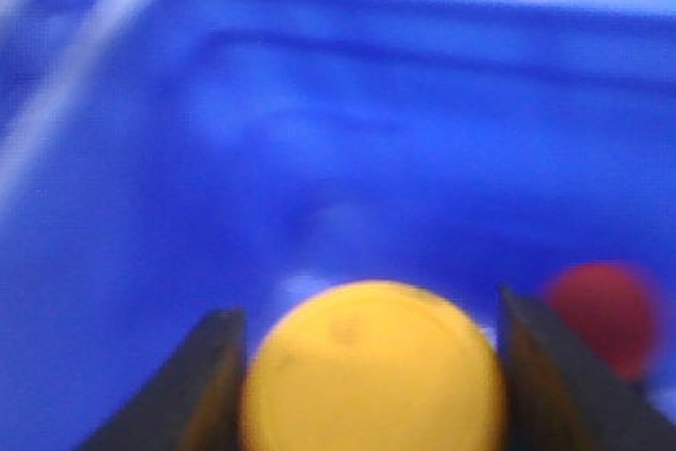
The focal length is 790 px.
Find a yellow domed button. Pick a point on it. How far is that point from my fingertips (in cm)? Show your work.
Where the fingertips would meet: at (372, 362), depth ≈ 11.7 cm
Yellow domed button: at (373, 432), depth ≈ 9.5 cm
Ahead = object depth − fingertip depth = 9.5 − 11.7 = -2.2 cm
Right of the fingertips ≈ 0.0 cm
Down from the fingertips ≈ 0.2 cm
Straight-line distance = √(ahead² + right² + down²) = √((-2.2)² + 0.0² + 0.2²) = 2.2 cm
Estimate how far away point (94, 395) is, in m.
0.260
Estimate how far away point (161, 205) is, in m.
0.273
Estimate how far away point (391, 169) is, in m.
0.300
